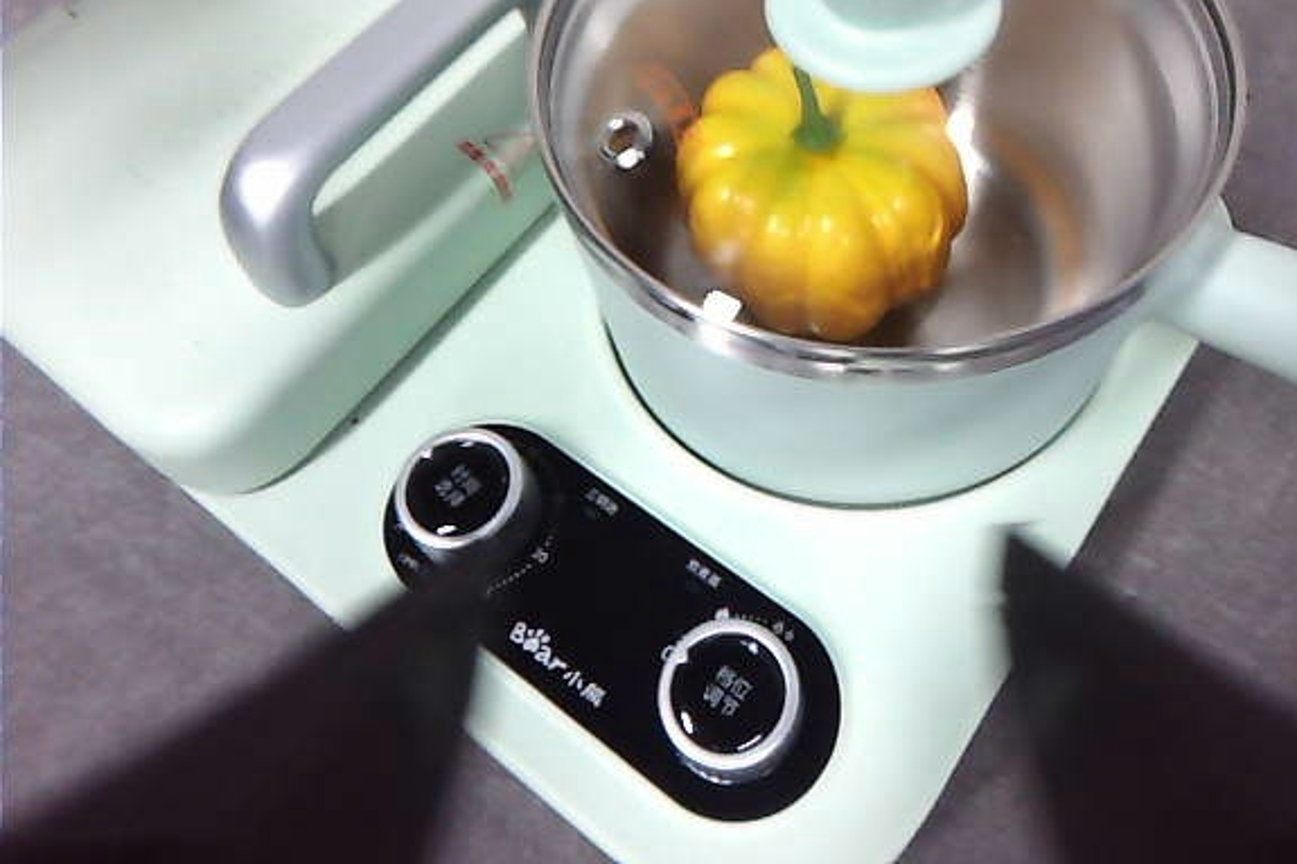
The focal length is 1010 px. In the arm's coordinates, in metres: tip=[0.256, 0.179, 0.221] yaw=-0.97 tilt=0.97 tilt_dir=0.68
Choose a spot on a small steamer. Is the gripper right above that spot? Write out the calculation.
Small steamer: at (903, 402)
Spot straight below the gripper: (803, 777)
Error right in the picture ≈ 0.025 m
Error up in the picture ≈ 0.059 m
Picture right, in the arm's axes = (cos(yaw), sin(yaw)) = (cos(-0.97), sin(-0.97)) = (0.565, -0.825)
Picture up, in the arm's axes = (-sin(yaw), cos(yaw)) = (0.825, 0.565)
Move = error right × picture right + error up × picture up = 0.025 × (0.565, -0.825) + 0.059 × (0.825, 0.565) = (0.063, 0.013) m
Target = tip + move = (0.256, 0.179) + (0.063, 0.013) = (0.319, 0.192) m
Length of the move = √(0.063² + 0.013²) = 0.064 m
Lined up (within 0.02 m)? 0.064 ≥ 0.02, so no
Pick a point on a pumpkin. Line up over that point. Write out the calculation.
Pumpkin: at (824, 197)
Spot straight below the gripper: (803, 777)
Error right in the picture ≈ 0.011 m
Error up in the picture ≈ 0.131 m
Picture right, in the arm's axes = (cos(yaw), sin(yaw)) = (cos(-0.97), sin(-0.97)) = (0.565, -0.825)
Picture up, in the arm's axes = (-sin(yaw), cos(yaw)) = (0.825, 0.565)
Move = error right × picture right + error up × picture up = 0.011 × (0.565, -0.825) + 0.131 × (0.825, 0.565) = (0.114, 0.065) m
Target = tip + move = (0.256, 0.179) + (0.114, 0.065) = (0.370, 0.244) m
Length of the move = √(0.114² + 0.065²) = 0.131 m
Lined up to begin with (within 0.02 m)? 0.131 ≥ 0.02, so no
